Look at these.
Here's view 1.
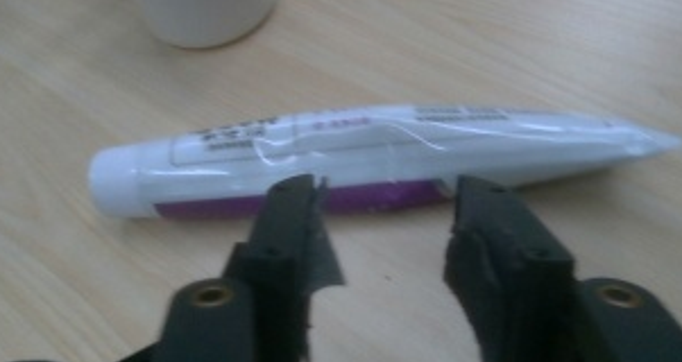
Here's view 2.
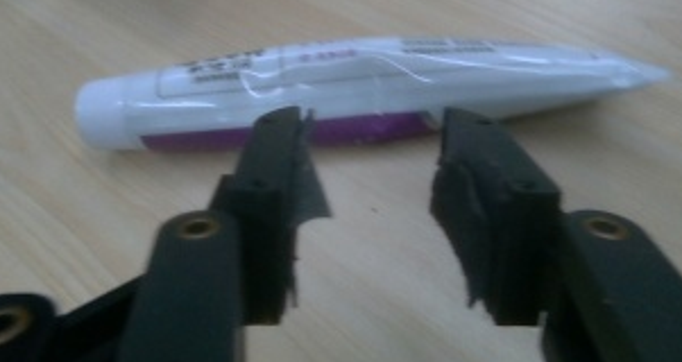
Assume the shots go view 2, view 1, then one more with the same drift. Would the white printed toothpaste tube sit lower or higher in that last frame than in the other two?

lower

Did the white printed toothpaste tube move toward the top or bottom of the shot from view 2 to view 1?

bottom

